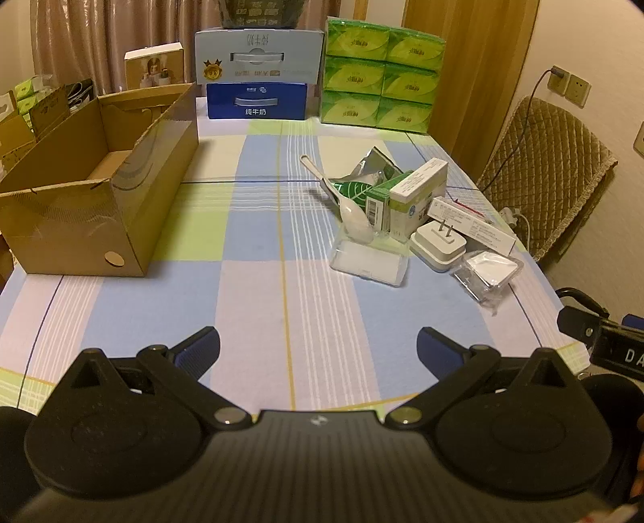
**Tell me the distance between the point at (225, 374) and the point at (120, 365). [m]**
0.169 metres

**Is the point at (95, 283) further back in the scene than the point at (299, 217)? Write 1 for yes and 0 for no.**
0

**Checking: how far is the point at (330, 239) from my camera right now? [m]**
0.365 metres

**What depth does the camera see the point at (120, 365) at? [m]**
0.077 metres

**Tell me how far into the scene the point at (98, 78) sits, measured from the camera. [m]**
1.012 metres

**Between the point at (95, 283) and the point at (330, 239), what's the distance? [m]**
0.288 metres

